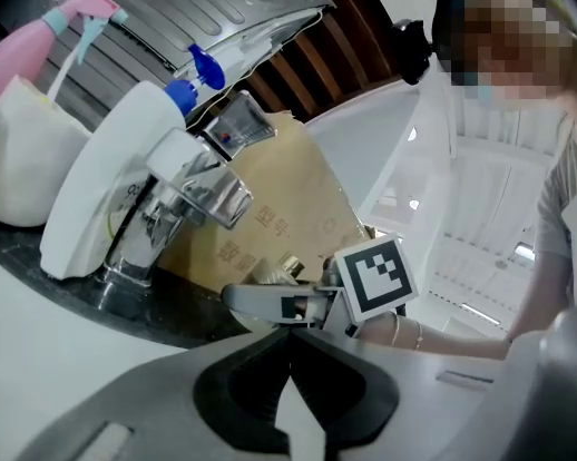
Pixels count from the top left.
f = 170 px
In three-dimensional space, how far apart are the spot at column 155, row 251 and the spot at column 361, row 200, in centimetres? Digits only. 85.9
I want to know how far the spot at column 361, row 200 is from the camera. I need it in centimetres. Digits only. 81.4
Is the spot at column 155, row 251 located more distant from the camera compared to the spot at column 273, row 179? nope
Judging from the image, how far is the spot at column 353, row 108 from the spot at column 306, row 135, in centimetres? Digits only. 184.9
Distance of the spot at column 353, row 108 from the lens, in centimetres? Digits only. 152.1
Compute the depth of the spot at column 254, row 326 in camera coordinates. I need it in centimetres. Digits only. 17.1
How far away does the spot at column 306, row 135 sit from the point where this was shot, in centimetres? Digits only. 23.2
